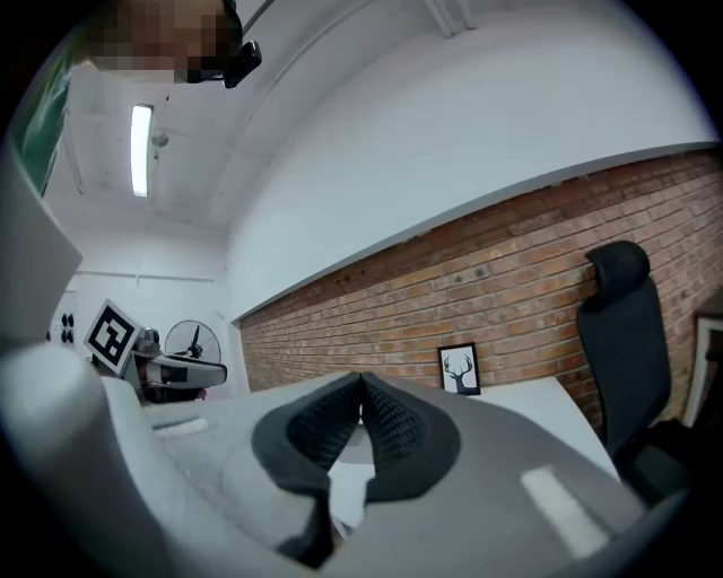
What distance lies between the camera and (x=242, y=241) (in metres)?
1.98

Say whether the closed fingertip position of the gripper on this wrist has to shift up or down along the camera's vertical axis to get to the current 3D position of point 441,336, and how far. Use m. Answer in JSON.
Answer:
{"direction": "down", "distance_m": 0.159}

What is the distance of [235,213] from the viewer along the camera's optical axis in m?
2.39

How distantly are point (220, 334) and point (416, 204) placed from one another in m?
3.10

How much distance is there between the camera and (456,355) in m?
0.60

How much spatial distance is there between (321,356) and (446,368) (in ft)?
2.63

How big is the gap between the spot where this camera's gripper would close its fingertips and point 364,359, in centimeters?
85.4

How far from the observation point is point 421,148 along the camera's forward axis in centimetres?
60.2

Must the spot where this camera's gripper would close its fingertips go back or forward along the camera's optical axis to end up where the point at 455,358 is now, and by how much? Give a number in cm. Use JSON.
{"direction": "forward", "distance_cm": 49.3}

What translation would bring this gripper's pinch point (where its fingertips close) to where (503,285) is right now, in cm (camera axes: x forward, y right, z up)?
(42.9, 53.2, 5.9)

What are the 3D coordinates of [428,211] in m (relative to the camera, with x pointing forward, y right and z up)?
(0.585, 0.245, 0.280)

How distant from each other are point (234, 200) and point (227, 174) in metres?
0.51

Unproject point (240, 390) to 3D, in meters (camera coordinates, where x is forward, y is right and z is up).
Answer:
(2.062, -1.902, -1.602)

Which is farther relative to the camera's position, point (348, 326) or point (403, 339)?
point (348, 326)

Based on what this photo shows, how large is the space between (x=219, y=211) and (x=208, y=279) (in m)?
1.15

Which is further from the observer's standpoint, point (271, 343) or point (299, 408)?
point (271, 343)

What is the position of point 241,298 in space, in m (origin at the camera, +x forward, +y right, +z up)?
(1.855, -1.513, -0.149)

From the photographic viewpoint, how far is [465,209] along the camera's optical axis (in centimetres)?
54.3

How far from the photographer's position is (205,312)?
83.06 inches

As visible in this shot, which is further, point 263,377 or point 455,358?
point 263,377

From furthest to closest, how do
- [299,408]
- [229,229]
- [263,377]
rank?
1. [229,229]
2. [263,377]
3. [299,408]

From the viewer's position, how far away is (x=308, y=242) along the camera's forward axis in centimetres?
101.1

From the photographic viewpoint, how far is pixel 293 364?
1.31m

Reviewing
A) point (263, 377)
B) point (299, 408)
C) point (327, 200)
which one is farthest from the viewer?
point (263, 377)

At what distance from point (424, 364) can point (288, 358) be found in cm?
117.1

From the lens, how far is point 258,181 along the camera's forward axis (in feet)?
6.23

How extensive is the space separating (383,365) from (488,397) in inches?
19.42
